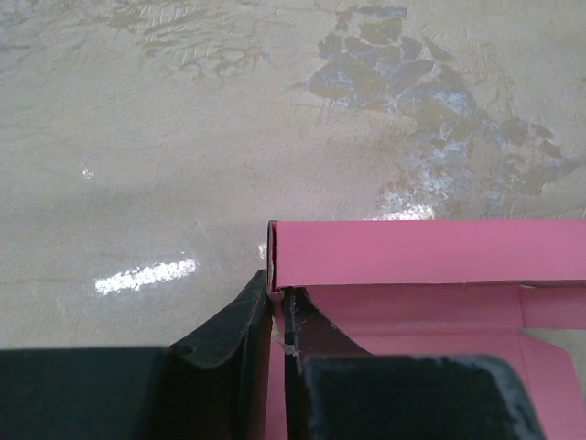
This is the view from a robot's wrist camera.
please estimate depth for point 11,170
Answer: approx. 19 centimetres
what is the distance from camera to point 414,323 minus the distance to point 221,357
Answer: approx. 11 centimetres
Let me check the distance from point 154,280 to point 221,357.
Answer: approx. 13 centimetres
What is the true 3D distance from point 11,170 to point 524,49?
Answer: approx. 32 centimetres
How far is point 69,167 located from point 155,401?
Answer: approx. 19 centimetres
Say the depth of point 154,280.
Answer: approx. 18 centimetres
Is point 69,167 out past 8 centimetres from the camera? Reply YES or NO.
Answer: YES
Which one's nearer, point 524,49 or point 155,401?
Answer: point 155,401
